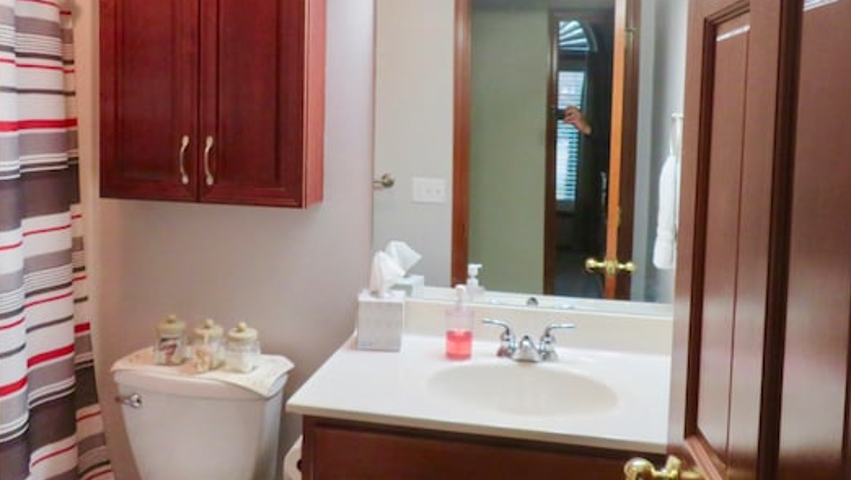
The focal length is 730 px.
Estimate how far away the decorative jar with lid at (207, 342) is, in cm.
193.9
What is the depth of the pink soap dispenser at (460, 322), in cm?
187.2
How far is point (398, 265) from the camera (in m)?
1.962
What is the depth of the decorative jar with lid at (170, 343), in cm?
196.2
